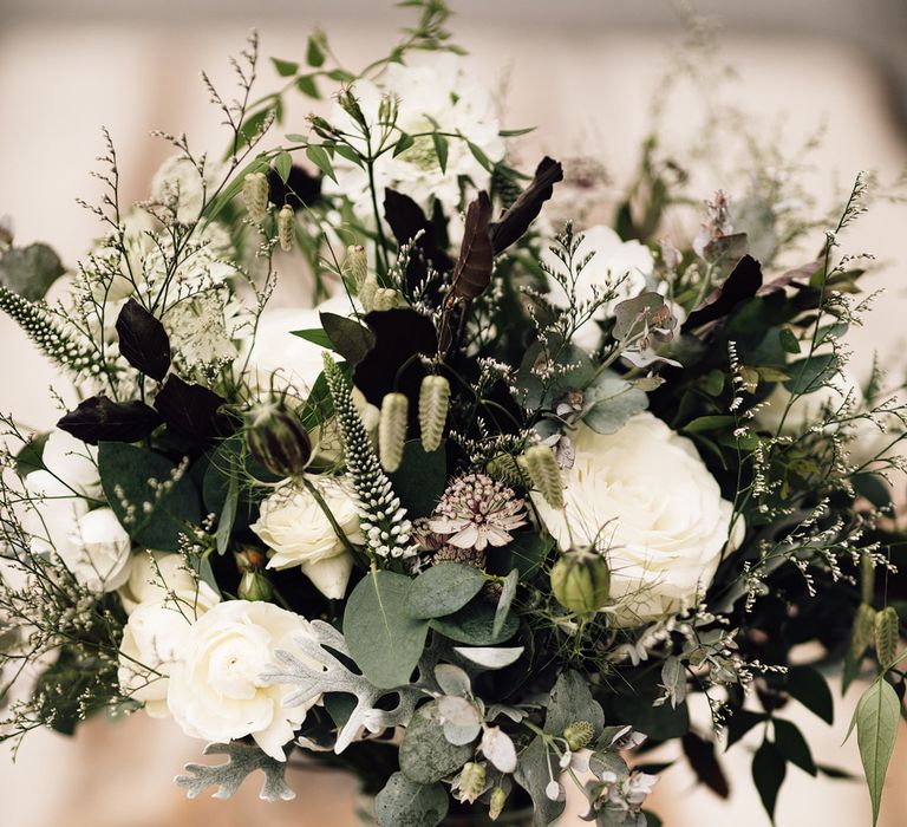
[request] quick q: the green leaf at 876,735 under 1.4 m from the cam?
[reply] yep
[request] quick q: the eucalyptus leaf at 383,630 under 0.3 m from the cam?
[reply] nope
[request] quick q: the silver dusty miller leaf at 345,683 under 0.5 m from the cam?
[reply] nope
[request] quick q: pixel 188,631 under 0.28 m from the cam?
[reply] nope
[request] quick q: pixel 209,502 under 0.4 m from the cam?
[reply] nope
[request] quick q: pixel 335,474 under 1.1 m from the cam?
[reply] yep
